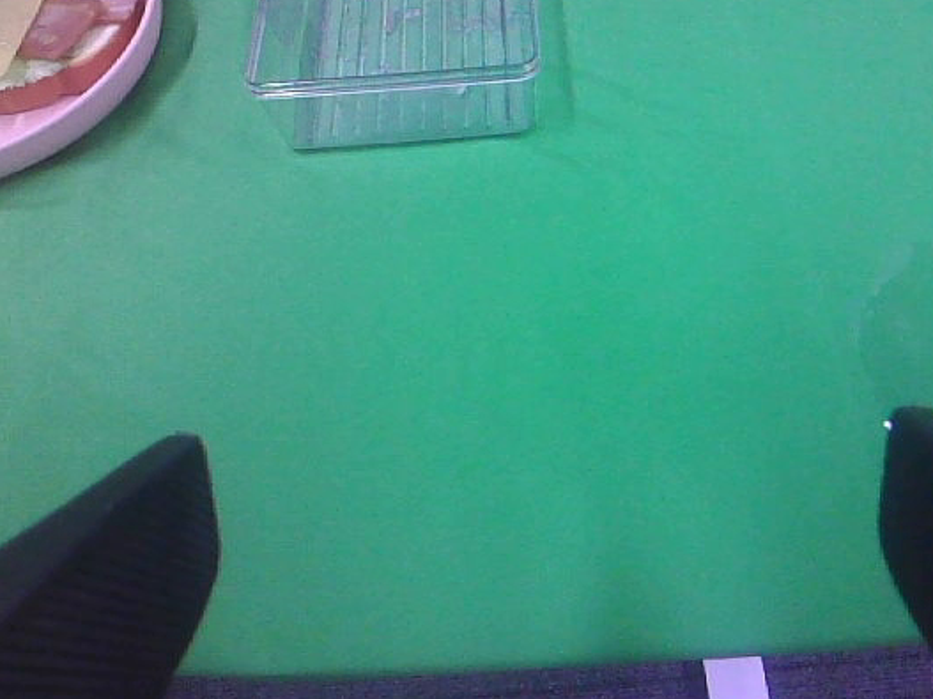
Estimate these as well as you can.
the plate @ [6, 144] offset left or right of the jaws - left 0.233 meters
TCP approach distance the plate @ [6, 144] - 0.299 meters
